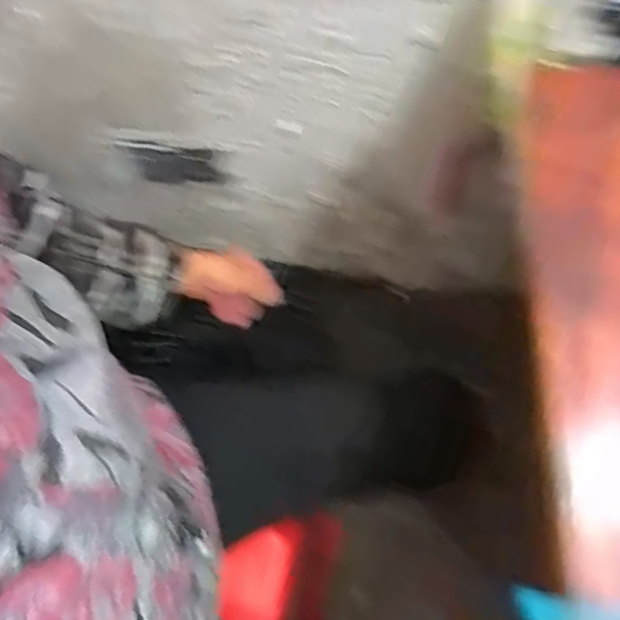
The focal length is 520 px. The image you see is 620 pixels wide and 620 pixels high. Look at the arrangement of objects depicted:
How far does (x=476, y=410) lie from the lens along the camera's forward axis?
64.1cm

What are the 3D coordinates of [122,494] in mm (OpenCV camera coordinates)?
(-86, 85, 237)

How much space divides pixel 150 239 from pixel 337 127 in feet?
1.364

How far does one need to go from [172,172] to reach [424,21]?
0.535m

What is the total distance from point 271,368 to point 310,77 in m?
0.432

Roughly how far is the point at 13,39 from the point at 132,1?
18.8 cm

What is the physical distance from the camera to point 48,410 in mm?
229

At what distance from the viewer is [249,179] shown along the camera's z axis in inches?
38.26

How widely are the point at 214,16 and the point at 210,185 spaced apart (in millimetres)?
354

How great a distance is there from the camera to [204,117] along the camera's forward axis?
85.8cm

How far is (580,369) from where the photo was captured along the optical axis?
324 mm

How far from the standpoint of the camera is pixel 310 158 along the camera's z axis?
2.935 feet

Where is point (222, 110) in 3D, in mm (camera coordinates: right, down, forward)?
(-142, -324, 839)

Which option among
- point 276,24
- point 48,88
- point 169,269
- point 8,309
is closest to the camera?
point 8,309

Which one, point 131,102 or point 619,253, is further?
point 131,102

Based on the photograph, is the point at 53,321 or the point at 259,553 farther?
the point at 259,553

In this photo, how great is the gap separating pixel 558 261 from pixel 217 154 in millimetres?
694

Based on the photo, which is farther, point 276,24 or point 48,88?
point 48,88

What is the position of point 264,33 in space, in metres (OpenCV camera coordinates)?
(-0.064, -0.387, 0.722)

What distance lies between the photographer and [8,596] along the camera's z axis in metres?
0.185

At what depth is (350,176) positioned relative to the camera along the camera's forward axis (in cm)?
88.4

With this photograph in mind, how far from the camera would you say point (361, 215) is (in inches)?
43.40

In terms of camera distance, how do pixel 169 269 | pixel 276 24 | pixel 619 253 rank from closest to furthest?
pixel 619 253 < pixel 169 269 < pixel 276 24
